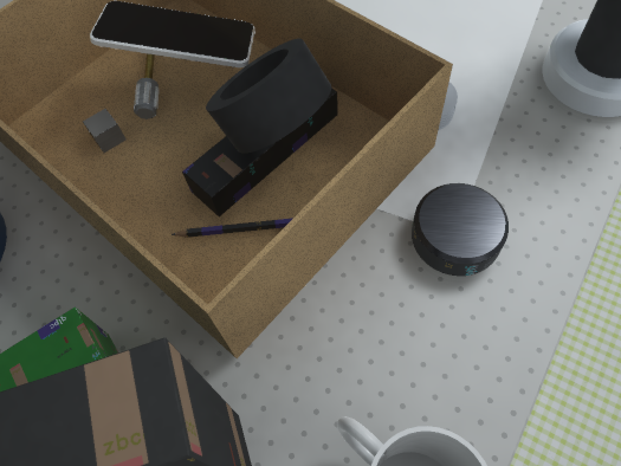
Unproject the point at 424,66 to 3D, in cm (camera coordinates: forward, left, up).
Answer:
(51.3, -10.3, 15.2)

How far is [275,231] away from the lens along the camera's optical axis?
1.832ft

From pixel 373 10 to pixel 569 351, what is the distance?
3.023 feet

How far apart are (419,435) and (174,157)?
385 mm

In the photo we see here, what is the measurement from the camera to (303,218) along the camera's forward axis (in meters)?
0.432

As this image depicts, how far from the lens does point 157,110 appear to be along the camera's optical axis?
2.101 feet

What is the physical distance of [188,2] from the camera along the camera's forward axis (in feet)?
2.370

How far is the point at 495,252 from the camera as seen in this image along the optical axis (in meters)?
0.502

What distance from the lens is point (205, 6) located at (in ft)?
2.335

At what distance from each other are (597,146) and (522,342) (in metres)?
0.235

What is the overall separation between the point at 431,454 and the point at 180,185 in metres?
0.354

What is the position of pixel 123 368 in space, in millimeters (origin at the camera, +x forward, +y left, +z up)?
(278, 93, -67)

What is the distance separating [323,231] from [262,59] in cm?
18.4

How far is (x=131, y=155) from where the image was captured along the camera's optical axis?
24.12 inches

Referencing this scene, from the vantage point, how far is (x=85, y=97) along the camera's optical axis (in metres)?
0.656

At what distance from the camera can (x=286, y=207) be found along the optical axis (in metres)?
0.570

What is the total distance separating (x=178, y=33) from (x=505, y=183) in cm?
36.4

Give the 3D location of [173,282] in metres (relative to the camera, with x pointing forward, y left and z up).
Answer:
(0.410, 0.101, -0.036)
